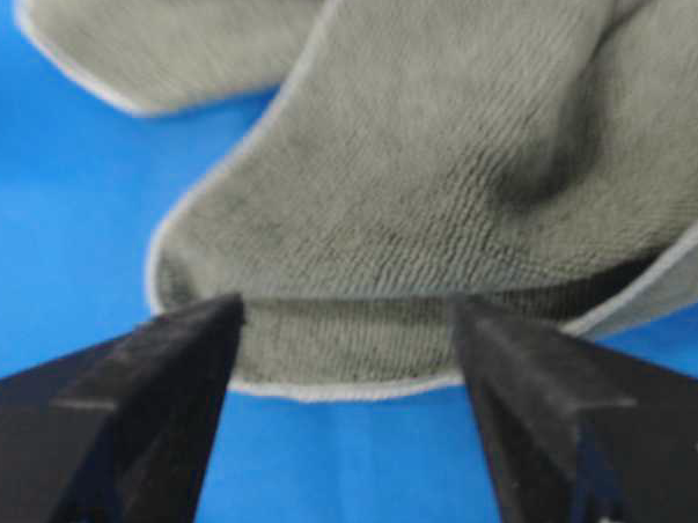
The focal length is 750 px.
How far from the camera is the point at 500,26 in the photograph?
0.759 feet

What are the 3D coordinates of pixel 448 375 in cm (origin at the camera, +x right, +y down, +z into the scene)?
(2.9, 3.4, 22.2)

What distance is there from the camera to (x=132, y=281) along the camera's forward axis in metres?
0.254

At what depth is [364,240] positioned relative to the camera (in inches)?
8.83

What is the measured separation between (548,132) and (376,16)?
0.218 ft

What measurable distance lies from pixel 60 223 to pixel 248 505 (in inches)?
4.54

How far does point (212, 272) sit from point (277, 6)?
3.70 inches

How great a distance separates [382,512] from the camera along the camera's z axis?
235 millimetres

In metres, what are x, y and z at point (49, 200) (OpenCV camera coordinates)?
(-0.105, -0.021, 0.263)

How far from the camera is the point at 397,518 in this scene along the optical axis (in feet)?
0.768

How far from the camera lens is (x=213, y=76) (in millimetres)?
258

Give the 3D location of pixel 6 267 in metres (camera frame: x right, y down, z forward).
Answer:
(-0.119, 0.002, 0.261)

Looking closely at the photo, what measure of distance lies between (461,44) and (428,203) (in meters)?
0.052

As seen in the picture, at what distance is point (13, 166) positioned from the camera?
26.8cm

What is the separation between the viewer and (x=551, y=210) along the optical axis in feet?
0.724

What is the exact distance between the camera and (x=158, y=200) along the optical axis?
0.844ft

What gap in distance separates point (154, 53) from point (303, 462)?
145 millimetres

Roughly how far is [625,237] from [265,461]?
13.1 cm
